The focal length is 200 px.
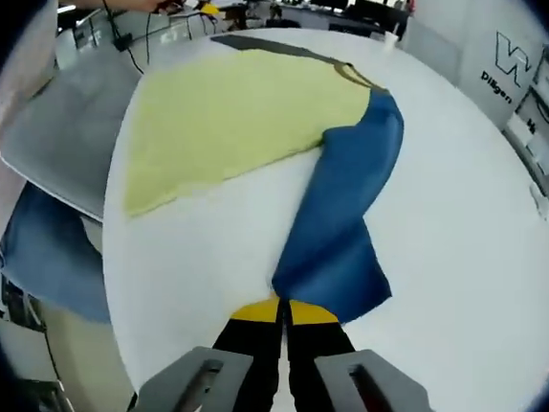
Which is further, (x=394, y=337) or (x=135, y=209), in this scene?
(x=135, y=209)

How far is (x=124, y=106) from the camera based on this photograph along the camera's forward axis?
27.8cm

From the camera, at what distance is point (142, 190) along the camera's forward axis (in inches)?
6.99

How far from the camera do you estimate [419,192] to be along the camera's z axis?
0.186 metres

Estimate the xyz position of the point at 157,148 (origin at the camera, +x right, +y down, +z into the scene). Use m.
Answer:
(-0.142, -0.070, 0.209)

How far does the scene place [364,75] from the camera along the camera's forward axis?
345 millimetres

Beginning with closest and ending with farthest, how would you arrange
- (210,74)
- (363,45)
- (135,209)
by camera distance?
(135,209) → (210,74) → (363,45)

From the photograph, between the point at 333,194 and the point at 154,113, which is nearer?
the point at 333,194

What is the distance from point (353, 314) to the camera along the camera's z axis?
123mm

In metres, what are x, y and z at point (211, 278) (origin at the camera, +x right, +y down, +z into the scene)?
(-0.047, 0.054, 0.140)

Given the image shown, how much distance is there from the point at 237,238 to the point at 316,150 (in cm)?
12.3

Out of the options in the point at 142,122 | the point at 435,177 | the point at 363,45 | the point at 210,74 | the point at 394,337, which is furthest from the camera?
the point at 363,45

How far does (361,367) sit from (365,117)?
272mm

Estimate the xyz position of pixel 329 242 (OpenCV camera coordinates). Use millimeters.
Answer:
(41, 27, 145)

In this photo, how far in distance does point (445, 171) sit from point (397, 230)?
154 millimetres

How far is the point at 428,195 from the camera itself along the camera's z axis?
18.4 centimetres

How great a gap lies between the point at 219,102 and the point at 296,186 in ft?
0.583

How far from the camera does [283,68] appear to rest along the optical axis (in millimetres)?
316

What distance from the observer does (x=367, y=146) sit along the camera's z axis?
189 millimetres

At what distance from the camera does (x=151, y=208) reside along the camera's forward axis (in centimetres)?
16.6

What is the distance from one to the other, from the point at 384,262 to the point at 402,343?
75 mm

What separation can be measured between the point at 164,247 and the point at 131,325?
0.077m
